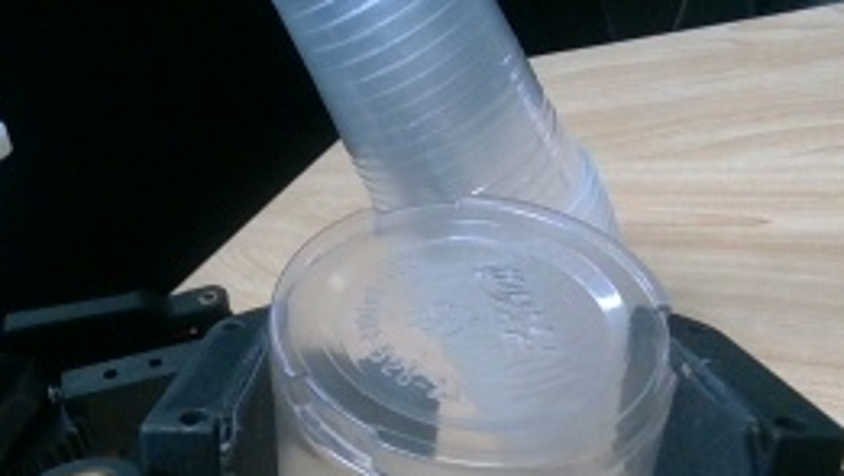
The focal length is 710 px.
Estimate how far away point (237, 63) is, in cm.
115.0
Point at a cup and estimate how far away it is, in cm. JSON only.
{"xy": [470, 374], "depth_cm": 9.0}
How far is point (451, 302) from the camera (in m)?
0.099
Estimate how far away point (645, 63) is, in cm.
45.5
